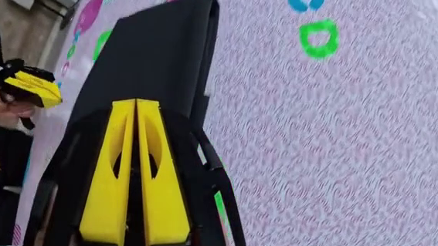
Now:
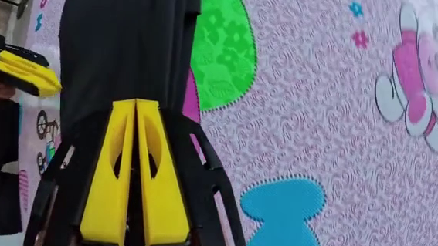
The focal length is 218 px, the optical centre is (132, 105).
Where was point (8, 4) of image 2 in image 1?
[54, 13]
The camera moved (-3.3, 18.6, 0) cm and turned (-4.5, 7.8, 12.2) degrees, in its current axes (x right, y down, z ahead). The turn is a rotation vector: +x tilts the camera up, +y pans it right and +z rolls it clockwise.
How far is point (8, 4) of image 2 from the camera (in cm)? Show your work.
In image 1: (54, 13)
Lens distortion: too large to triangulate
Estimated depth: about 264.6 cm
